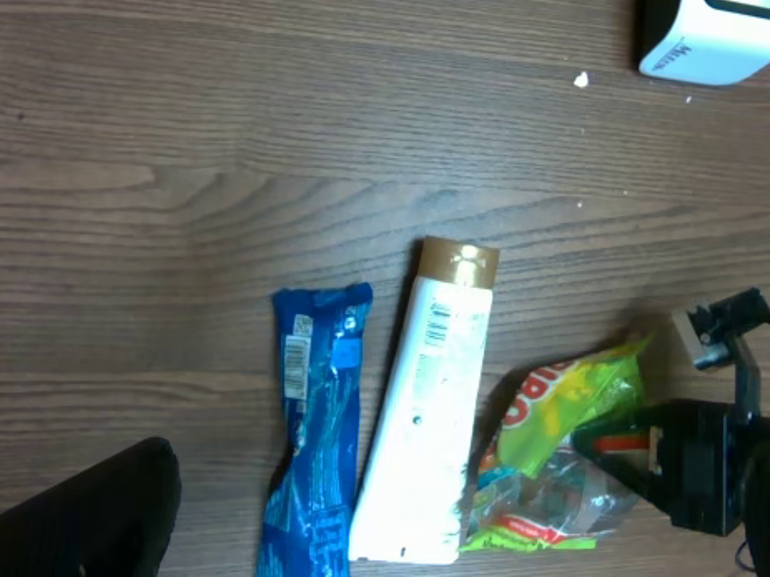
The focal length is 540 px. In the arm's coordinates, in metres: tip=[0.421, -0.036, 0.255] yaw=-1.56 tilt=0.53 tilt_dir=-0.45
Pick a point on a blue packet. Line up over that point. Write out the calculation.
Blue packet: pixel (321, 316)
Going straight down, the gripper lands at: (355, 340)
Gap right in the image ≈ -0.019 m
Gap up in the image ≈ 0.014 m
Image right, in the arm's axes = (cos(yaw), sin(yaw)) = (cos(-1.56), sin(-1.56)) = (0.011, -1.000)
Image up, in the arm's axes = (-sin(yaw), cos(yaw)) = (1.000, 0.011)
Move = gap right × image right + gap up × image up = -0.019 × (0.011, -1.000) + 0.014 × (1.000, 0.011) = (0.014, 0.019) m
New position = tip + move = (0.421, -0.036) + (0.014, 0.019) = (0.435, -0.017) m
Distance to move = √(0.014² + 0.019²) = 0.024 m
Already lined up (within 0.02 m)? 0.024 ≥ 0.02, so no
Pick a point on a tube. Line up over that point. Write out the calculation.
Tube: pixel (406, 519)
Going straight down, the gripper lands at: (355, 340)
Gap right in the image ≈ 0.035 m
Gap up in the image ≈ -0.116 m
Image right, in the arm's axes = (cos(yaw), sin(yaw)) = (cos(-1.56), sin(-1.56)) = (0.011, -1.000)
Image up, in the arm's axes = (-sin(yaw), cos(yaw)) = (1.000, 0.011)
Move = gap right × image right + gap up × image up = 0.035 × (0.011, -1.000) + (-0.116) × (1.000, 0.011) = (-0.116, -0.036) m
New position = tip + move = (0.421, -0.036) + (-0.116, -0.036) = (0.305, -0.072) m
Distance to move = √((-0.116)² + (-0.036)²) = 0.121 m
Already lined up (within 0.02 m)? 0.121 ≥ 0.02, so no
